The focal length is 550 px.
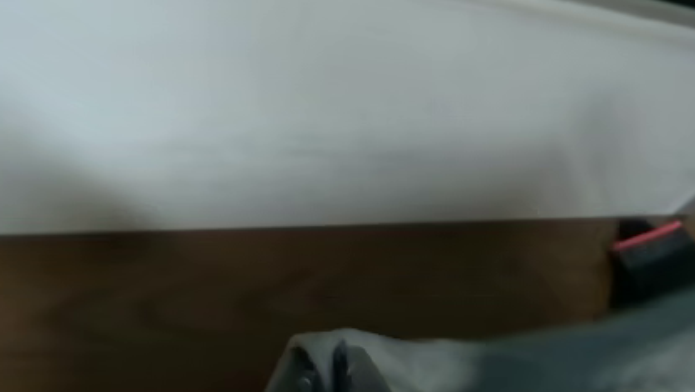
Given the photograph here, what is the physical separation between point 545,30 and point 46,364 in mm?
601

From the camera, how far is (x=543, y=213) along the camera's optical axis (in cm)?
91.8

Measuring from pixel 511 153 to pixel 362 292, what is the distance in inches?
10.86

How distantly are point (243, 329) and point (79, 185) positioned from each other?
231 mm

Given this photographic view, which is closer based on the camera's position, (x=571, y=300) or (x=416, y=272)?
(x=416, y=272)

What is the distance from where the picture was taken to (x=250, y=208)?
662 millimetres

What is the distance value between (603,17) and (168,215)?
0.532 metres

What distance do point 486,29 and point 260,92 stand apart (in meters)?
0.238

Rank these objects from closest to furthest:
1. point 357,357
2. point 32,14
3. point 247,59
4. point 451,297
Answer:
1. point 357,357
2. point 32,14
3. point 247,59
4. point 451,297

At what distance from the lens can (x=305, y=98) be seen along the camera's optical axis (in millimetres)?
547

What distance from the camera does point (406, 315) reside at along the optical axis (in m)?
0.699

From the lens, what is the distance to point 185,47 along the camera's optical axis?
1.507 feet

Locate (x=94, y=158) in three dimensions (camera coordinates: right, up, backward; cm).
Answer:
(-24.8, 3.7, -52.3)

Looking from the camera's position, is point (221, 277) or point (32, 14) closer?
point (32, 14)

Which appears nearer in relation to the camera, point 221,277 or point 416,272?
point 221,277

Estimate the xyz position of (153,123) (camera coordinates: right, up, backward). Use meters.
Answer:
(-0.186, 0.070, -0.512)

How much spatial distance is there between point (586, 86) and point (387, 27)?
12.14 inches

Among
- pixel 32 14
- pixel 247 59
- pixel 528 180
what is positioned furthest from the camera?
pixel 528 180

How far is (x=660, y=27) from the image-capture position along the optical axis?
631 mm

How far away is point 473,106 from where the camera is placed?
64.2 centimetres

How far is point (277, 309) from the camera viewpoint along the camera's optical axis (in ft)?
2.080

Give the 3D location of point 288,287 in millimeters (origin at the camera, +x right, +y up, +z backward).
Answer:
(-71, -110, -658)

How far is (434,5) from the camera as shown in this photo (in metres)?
0.509
